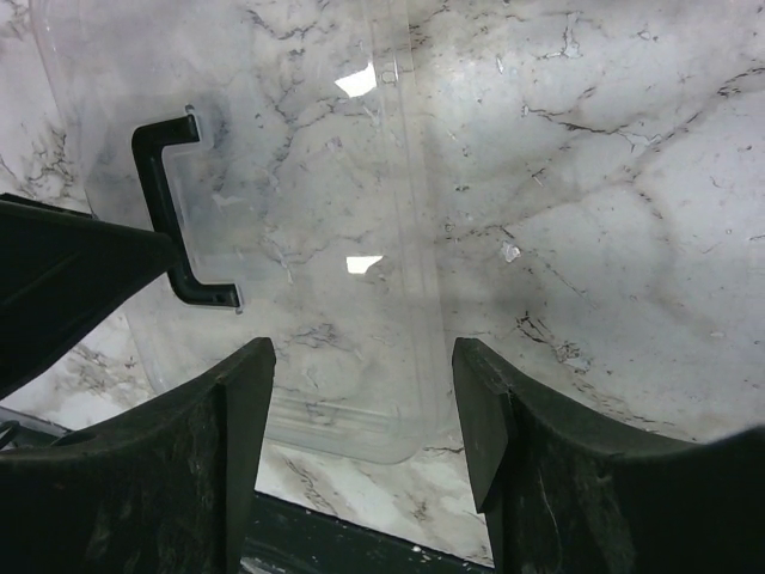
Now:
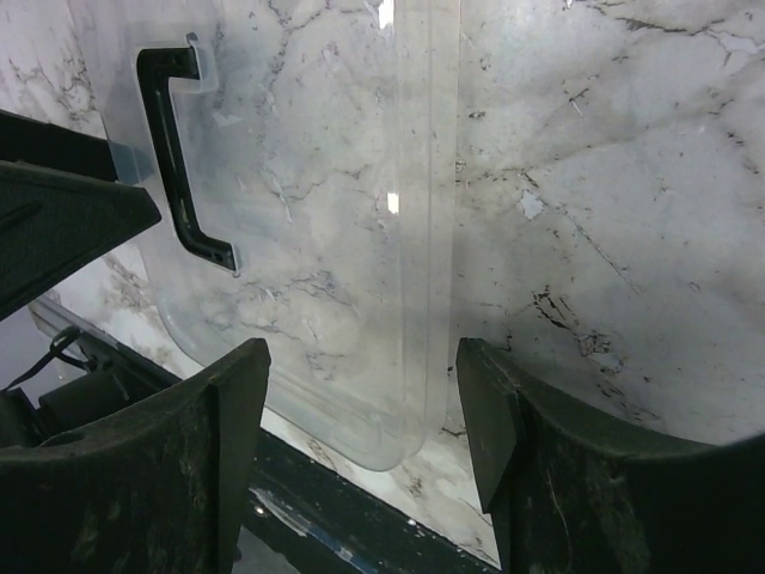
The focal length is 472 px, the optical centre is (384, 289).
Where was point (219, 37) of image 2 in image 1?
[223, 133]
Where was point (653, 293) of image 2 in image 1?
[605, 306]
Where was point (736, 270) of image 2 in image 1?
[659, 283]
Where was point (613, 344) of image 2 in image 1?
[582, 350]
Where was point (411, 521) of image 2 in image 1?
[416, 548]
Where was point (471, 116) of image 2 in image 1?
[457, 189]
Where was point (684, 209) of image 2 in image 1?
[619, 245]
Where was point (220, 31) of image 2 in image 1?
[224, 128]
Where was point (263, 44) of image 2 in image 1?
[268, 139]
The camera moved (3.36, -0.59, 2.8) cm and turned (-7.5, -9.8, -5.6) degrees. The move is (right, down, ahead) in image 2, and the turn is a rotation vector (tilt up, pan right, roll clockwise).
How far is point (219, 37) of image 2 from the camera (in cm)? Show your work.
Match in image 1: (223, 133)
Lens distortion: small
With the camera's turn undone = (223, 133) rotated by (7.5, 9.8, 5.6) degrees = (322, 57)
Disparity in x = 322 − 219 = 103 px
Pixels from centre = 322 − 384 = -62 px
Depth = (focal length × move right − pixels from centre × move ahead) / disparity = (472 × 3.36 − (-62) × 2.8) / 103 = (1585.92 − (-173.6)) / 103 = 1759.52 / 103 = 17.1 cm
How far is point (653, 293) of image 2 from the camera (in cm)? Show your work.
Match in image 1: (605, 306)
Lens distortion: small
With the camera's turn undone = (605, 306) rotated by (7.5, 9.8, 5.6) degrees = (713, 271)
Disparity in x = 713 − 653 = 60 px
Pixels from centre = 713 − 384 = 329 px
Depth = (focal length × move right − pixels from centre × move ahead) / disparity = (472 × 3.36 − 329 × 2.8) / 60 = (1585.92 − 921.2) / 60 = 664.72 / 60 = 11.1 cm
